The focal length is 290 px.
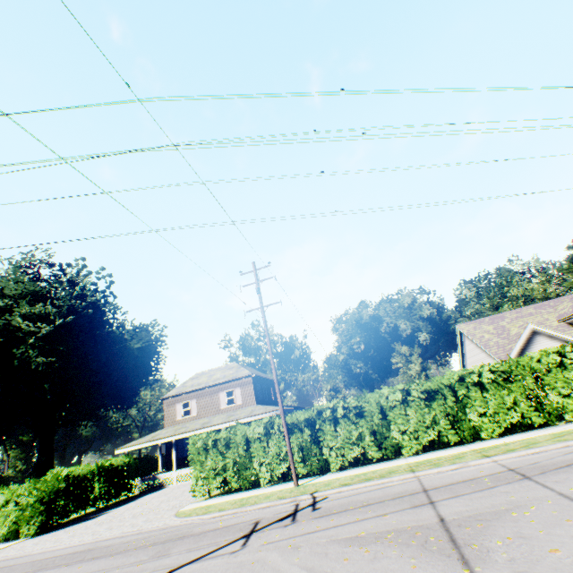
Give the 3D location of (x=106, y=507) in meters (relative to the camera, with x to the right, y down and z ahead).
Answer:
(-13.61, 16.73, 21.72)

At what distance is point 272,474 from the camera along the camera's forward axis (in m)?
14.8

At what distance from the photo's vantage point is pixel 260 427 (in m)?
15.7

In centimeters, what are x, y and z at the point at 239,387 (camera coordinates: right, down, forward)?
(-485, 1039, 2955)

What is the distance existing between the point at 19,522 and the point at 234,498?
1348cm

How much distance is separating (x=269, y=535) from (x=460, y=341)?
2870 cm

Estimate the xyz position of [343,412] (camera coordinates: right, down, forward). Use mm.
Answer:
(3004, 6648, 15141)

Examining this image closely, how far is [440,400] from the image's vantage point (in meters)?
14.2

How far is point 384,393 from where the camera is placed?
15.0 meters

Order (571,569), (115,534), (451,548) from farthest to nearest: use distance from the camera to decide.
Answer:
(115,534), (451,548), (571,569)

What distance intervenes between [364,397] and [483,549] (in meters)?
10.0

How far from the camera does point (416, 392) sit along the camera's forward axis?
15.0 metres

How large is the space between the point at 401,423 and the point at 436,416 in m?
1.69

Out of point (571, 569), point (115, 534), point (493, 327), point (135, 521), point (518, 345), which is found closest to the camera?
point (571, 569)

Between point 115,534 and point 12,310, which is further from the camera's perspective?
point 12,310

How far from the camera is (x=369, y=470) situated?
12750mm

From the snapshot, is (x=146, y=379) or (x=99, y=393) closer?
(x=146, y=379)

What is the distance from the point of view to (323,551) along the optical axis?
643 cm

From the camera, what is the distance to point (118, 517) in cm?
1631

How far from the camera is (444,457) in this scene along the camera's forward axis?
11.9 metres

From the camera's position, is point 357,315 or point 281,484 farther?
point 357,315

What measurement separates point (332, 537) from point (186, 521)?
26.1 feet

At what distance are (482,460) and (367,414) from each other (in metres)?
5.16
